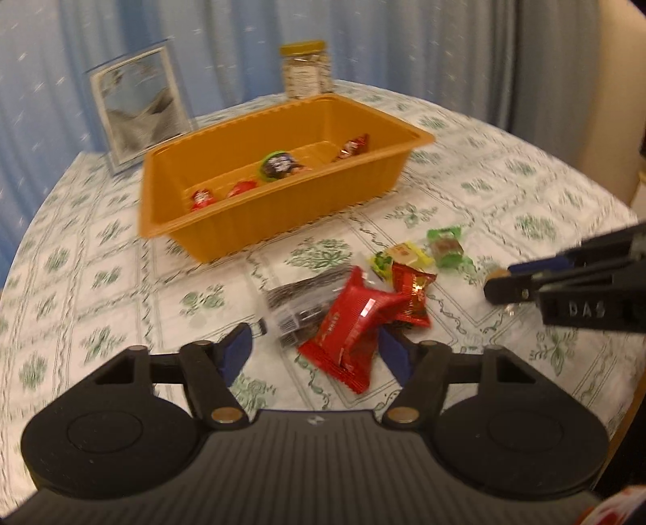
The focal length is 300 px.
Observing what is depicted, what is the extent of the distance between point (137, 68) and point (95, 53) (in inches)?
11.28

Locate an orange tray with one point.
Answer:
[250, 218]

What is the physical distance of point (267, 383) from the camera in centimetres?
17.2

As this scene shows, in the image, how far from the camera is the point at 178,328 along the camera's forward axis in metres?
0.21

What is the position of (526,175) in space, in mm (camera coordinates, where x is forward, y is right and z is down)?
(310, 272, -104)

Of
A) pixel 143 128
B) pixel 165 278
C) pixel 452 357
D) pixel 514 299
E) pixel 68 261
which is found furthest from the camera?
pixel 143 128

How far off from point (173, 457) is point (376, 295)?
0.13 metres

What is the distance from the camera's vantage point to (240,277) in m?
0.24

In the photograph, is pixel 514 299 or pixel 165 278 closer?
pixel 514 299

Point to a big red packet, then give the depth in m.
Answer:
[351,331], 0.158 m

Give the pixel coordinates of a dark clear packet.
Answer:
(299,299)

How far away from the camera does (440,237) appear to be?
0.761 ft

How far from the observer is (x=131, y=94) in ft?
1.32

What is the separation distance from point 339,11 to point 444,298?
3.084 feet

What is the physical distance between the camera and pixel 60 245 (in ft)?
1.03

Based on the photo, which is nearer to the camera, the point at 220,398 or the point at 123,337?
the point at 220,398

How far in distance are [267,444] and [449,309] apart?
0.18 m

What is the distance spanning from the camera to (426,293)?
20.8 centimetres

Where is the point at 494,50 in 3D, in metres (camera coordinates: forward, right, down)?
(0.909, 0.782, -0.894)

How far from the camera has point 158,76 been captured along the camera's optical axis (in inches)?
16.40
